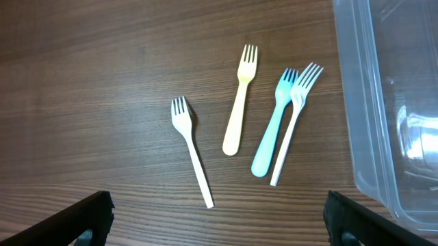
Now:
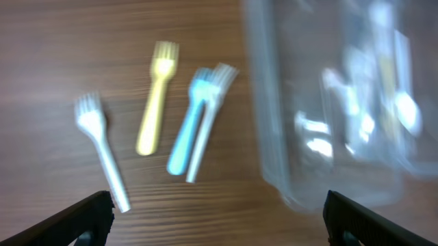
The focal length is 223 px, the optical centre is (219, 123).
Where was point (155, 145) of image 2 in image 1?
[238, 146]
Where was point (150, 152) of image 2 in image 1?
[234, 153]
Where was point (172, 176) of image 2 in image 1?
[255, 178]
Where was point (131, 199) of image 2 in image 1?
[214, 196]
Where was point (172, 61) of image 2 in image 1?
[254, 64]
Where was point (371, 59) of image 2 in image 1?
out of view
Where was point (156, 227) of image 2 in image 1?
[238, 226]
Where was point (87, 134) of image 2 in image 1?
[178, 134]
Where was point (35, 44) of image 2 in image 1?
[139, 56]
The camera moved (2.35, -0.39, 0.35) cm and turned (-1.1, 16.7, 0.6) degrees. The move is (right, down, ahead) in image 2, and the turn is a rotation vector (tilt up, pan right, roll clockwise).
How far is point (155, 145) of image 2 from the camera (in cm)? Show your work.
Match in image 1: (238, 146)
Lens distortion: small
Without the rotation = (238, 146) rotated by (1.1, -16.7, -0.6) degrees = (173, 142)
Disparity in x = 173 - 155 = 18 px
Pixels from centre = 173 - 219 = -46 px
Depth = (focal length · move right - pixels from centre · move ahead) / disparity = (223 · 2.35 - (-46) · 0.35) / 18 = (524.05 - (-16.1)) / 18 = 540.15 / 18 = 30.0 cm
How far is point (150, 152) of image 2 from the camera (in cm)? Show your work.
Match in image 1: (234, 153)
Lens distortion: small
Without the rotation = (234, 153) rotated by (1.1, -16.7, -0.6) degrees = (168, 149)
Disparity in x = 168 - 150 = 18 px
Pixels from centre = 168 - 219 = -51 px
Depth = (focal length · move right - pixels from centre · move ahead) / disparity = (223 · 2.35 - (-51) · 0.35) / 18 = (524.05 - (-17.85)) / 18 = 541.9 / 18 = 30.1 cm
